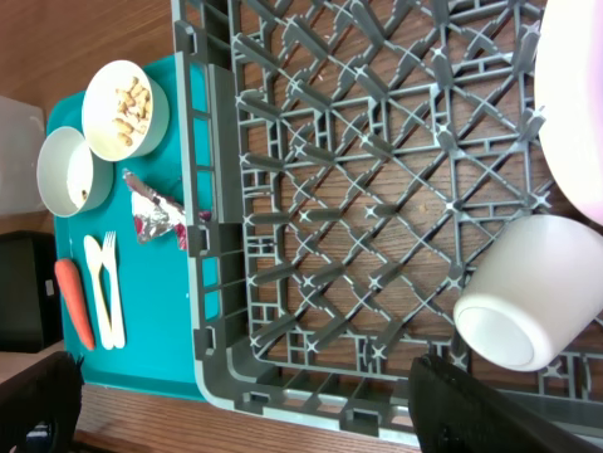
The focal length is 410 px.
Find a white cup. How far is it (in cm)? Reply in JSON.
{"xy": [547, 278], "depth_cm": 23.7}
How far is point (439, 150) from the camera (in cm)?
35.0
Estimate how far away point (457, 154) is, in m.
0.34
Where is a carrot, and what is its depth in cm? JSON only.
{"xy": [67, 274], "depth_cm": 58.0}
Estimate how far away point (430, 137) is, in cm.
35.3
